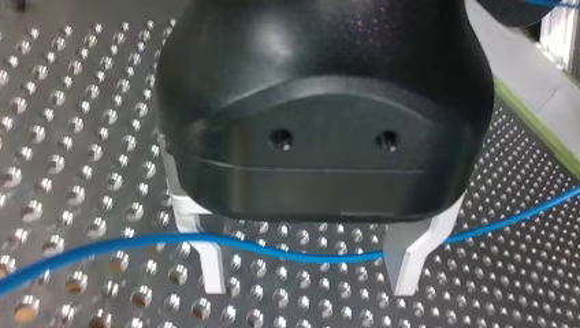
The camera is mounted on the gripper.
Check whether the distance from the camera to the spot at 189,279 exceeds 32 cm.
no

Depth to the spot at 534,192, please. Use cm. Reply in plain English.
Its depth is about 48.1 cm.

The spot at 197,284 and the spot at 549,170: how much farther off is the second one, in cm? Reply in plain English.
It's 31.3 cm deeper.

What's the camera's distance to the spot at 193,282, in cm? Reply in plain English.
Around 20.8 cm.

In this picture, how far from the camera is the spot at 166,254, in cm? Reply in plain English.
Depth: 20.8 cm.

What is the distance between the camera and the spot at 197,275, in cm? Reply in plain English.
Close to 21.1 cm.

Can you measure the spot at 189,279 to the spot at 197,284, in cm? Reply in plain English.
About 0.5 cm.

